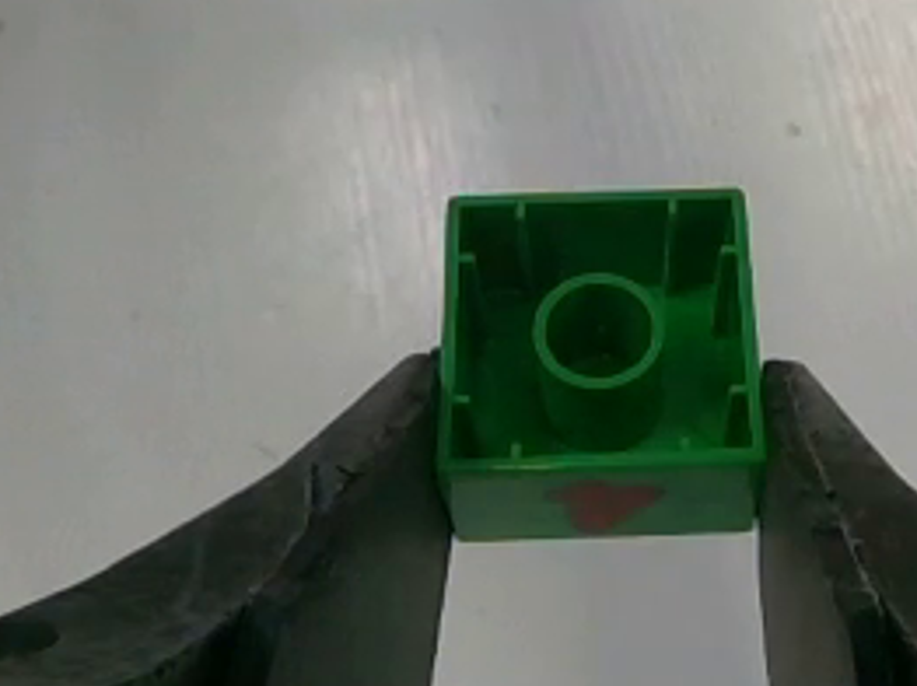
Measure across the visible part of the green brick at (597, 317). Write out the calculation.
Physical size ≈ 3.5 cm
Edges: (594, 193), (604, 533)
Size in pixels = √((604 − 594)² + (533 − 193)²) = 340 px
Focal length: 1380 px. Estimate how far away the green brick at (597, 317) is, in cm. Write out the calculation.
Distance from the camera = focal length × physical size ÷ size in pixels = 1380 × 3.5 ÷ 340 = 14.2 cm
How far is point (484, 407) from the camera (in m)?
0.144
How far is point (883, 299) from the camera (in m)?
0.382
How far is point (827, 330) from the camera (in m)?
0.383
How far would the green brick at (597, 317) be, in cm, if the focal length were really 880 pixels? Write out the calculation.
Distance from the camera = focal length × physical size ÷ size in pixels = 880 × 3.5 ÷ 340 = 9.1 cm
